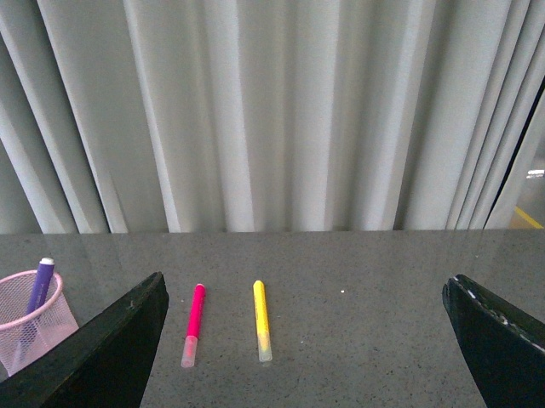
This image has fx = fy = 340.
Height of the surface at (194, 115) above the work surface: 222 mm
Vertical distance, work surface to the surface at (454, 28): 355 mm
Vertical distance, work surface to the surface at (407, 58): 317 mm
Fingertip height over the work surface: 290 mm
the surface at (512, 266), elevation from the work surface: 0 mm
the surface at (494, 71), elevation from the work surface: 298 mm
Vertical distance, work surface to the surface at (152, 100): 262 mm
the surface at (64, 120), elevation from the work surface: 233 mm
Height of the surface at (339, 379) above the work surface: 0 mm
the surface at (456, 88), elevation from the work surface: 273 mm
